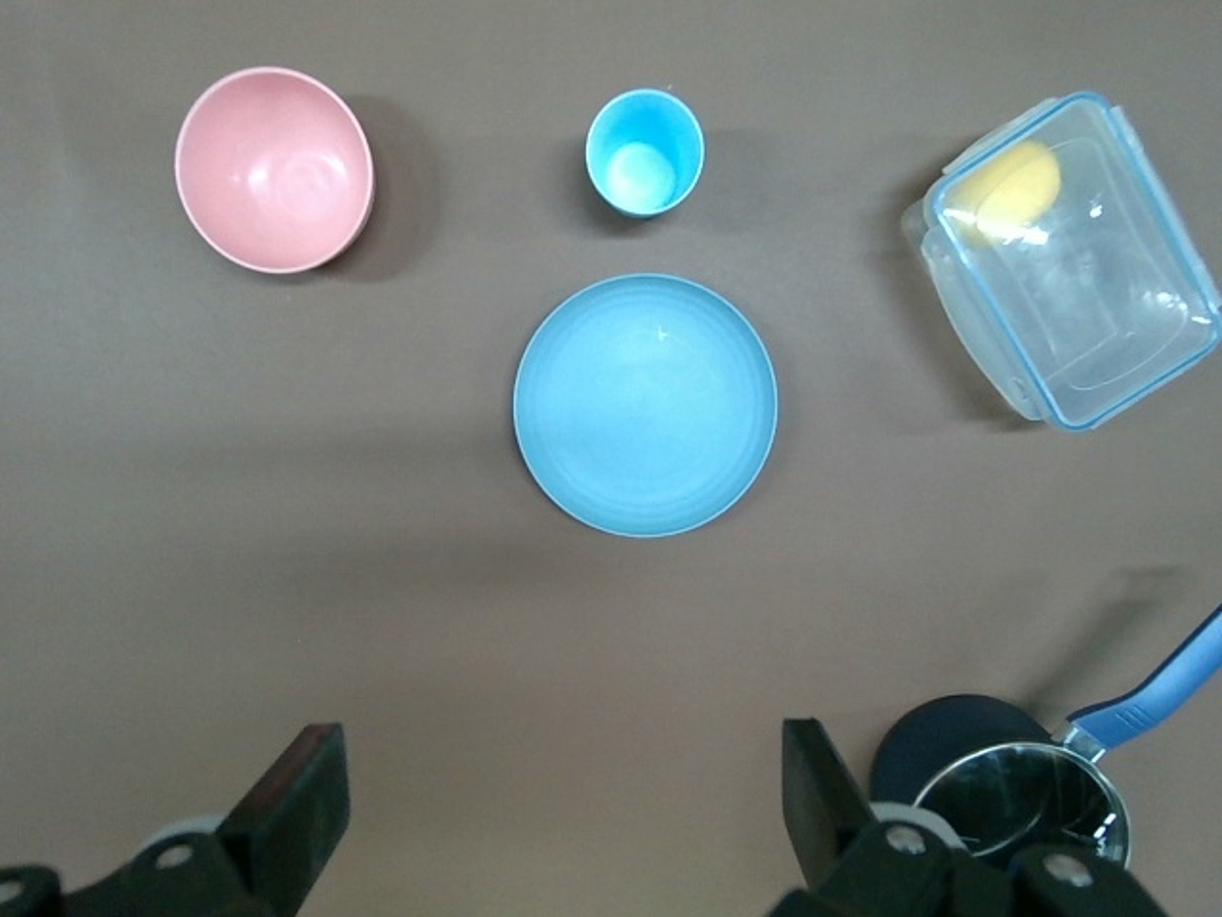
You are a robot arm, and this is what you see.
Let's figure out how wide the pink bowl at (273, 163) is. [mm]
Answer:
I'd say 133 mm.
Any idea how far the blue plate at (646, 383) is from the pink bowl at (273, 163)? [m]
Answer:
I get 0.321 m.
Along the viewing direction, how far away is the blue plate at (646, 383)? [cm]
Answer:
Around 58.0 cm.
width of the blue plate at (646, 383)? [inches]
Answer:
8.0 in or so.
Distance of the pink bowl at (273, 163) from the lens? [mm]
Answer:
The camera is 542 mm from the pink bowl at (273, 163).
